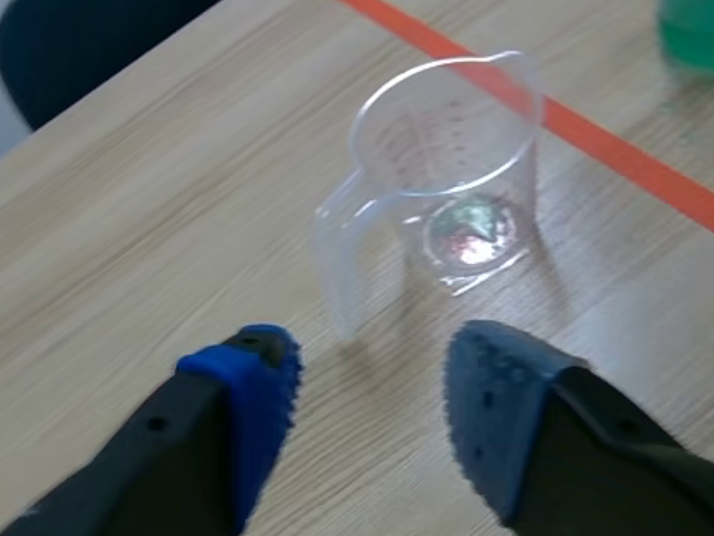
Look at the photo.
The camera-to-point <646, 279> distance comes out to 349 mm.
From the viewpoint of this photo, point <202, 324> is 417 mm away.
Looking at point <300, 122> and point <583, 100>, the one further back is point <300, 122>.
